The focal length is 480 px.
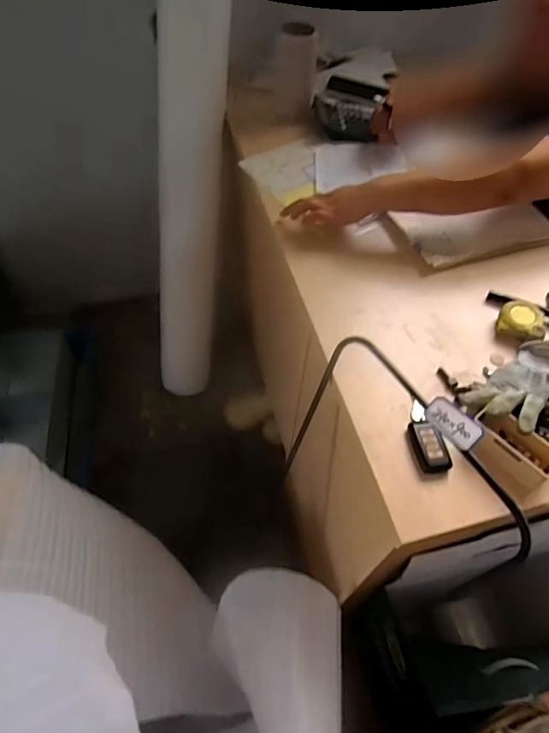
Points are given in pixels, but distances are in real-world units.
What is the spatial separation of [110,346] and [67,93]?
0.757 metres

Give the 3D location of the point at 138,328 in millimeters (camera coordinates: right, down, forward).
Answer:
(-442, -124, 1581)

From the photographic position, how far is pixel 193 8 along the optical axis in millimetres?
958

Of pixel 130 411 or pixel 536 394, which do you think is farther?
pixel 130 411

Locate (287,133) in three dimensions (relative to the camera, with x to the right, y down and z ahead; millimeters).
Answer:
(29, -502, 1044)

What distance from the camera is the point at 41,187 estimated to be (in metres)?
1.528

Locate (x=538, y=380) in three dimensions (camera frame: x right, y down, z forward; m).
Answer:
(0.359, 0.019, 0.659)

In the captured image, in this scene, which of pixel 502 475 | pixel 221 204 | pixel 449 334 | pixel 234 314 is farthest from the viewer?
pixel 234 314

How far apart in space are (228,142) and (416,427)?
845 millimetres

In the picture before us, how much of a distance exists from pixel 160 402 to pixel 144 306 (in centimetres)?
31.2

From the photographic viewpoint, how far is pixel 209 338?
1.497 m

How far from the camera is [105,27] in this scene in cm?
139.4

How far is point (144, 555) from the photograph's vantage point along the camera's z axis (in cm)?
102.2

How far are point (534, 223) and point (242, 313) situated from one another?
2.541 ft

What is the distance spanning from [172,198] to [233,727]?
47.04 inches

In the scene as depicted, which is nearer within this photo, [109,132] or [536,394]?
[536,394]

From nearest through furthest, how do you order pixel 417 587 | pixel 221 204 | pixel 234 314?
pixel 417 587 → pixel 221 204 → pixel 234 314

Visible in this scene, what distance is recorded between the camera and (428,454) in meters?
0.618

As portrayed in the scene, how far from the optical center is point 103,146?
5.164ft

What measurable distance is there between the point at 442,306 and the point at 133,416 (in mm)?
1037

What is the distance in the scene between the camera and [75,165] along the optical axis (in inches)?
61.36

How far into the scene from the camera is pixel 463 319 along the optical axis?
0.780 m

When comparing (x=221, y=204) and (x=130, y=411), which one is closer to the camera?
(x=221, y=204)
